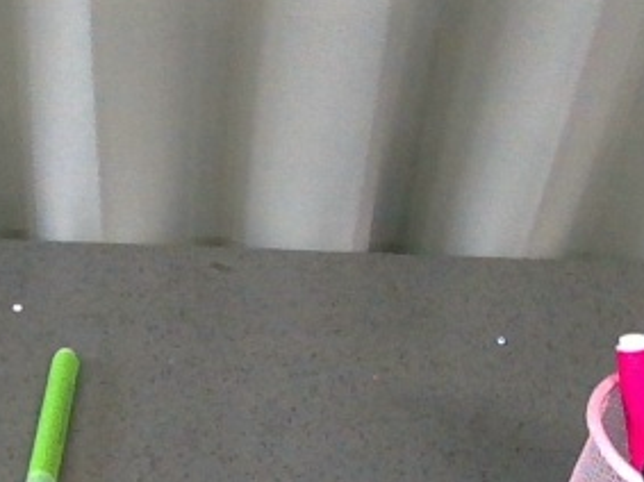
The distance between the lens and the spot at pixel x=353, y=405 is 0.523 meters.
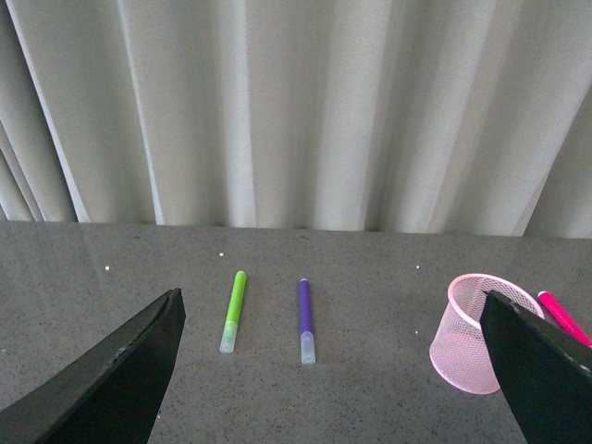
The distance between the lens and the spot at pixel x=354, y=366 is 0.415 meters.
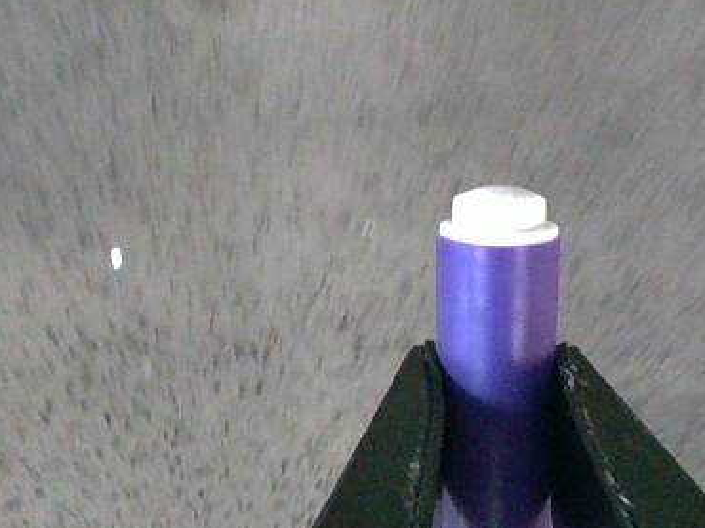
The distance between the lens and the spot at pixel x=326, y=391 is 0.206 meters.
